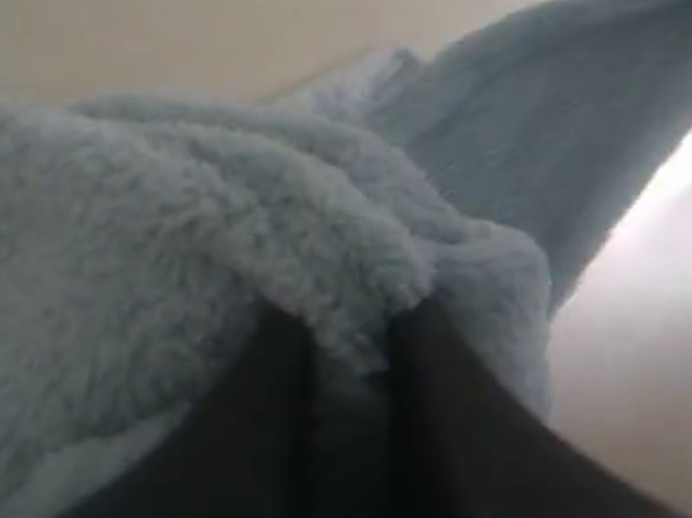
Say the depth of point (526, 441). (in meters)
That's 0.080 meters.

Point (369, 488) or point (604, 308), farther from camera?
Point (604, 308) is deeper.

What is the distance between the camera and point (484, 15) in meters?
0.654 meters, roughly.

